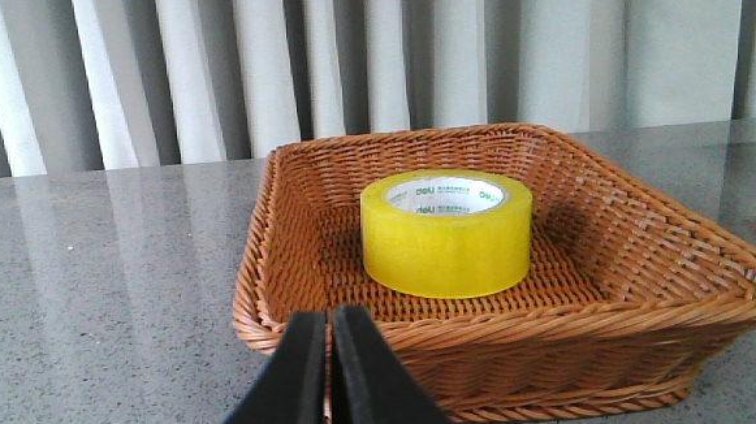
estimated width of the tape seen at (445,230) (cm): 10.6
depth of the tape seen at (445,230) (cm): 37.6
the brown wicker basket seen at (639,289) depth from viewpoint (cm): 36.2
